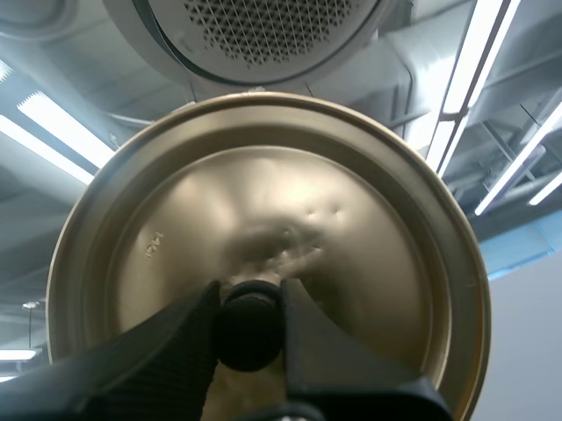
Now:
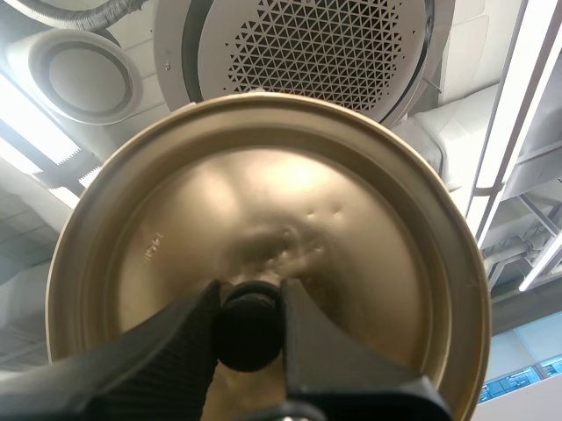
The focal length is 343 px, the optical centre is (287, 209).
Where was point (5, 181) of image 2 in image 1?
out of view
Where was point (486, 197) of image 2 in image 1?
[452, 123]
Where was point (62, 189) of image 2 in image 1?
[2, 119]
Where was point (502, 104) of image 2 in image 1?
[475, 21]
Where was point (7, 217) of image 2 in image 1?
out of view
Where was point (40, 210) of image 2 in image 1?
out of view
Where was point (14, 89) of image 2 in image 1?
out of view
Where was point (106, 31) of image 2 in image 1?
out of view
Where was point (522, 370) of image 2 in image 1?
hidden
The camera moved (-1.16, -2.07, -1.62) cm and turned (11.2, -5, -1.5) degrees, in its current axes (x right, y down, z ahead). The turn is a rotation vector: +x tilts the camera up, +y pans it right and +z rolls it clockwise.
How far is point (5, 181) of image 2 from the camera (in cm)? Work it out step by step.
Match in image 1: out of view, so can't triangulate
Estimated depth ≈ 170.8 cm
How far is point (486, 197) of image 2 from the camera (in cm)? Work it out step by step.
Match in image 1: (452, 123)
Lens distortion: small
Corrected for the turn = (452, 123) rotated by (-11.2, 5, 1.5) degrees = (487, 194)
Shift in y = 194 - 197 = -3 px, too small to triangulate
Estimated depth ≈ 169.0 cm
